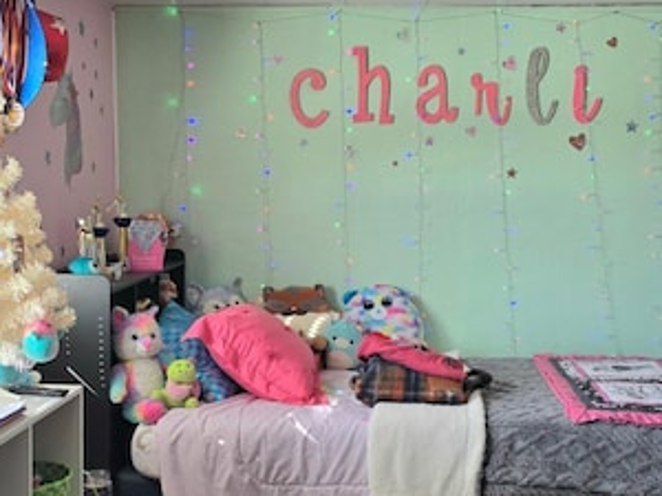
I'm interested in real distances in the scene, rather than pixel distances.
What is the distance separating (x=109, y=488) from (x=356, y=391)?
2.85 feet

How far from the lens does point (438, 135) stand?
14.0 feet

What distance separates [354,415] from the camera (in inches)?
122

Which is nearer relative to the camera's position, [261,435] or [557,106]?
[261,435]

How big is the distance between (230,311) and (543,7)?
1.97 meters

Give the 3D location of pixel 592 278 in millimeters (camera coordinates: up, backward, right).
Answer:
(-139, -4255, 1170)

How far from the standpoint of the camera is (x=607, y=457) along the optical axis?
2.93 meters

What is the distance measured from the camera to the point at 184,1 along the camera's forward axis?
165 inches

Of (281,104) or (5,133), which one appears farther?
(281,104)

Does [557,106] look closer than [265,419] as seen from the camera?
No

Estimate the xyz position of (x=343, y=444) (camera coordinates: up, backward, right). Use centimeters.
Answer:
(-62, -303, 4)

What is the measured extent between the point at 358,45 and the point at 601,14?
1.07 metres

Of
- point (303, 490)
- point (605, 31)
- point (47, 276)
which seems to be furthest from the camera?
point (605, 31)

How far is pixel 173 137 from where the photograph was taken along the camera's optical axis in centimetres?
437

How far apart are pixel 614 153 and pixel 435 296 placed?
101cm

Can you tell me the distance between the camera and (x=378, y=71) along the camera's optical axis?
4.27 metres

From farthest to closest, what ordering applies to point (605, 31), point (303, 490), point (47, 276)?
point (605, 31)
point (303, 490)
point (47, 276)

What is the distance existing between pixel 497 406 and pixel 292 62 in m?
1.90

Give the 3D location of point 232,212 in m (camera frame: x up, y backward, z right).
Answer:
(0.16, -4.37, -0.44)

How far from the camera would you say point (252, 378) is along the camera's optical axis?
3.27 m

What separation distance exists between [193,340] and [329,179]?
127 centimetres

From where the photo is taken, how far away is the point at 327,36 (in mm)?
4276

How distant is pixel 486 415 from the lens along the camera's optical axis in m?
3.08
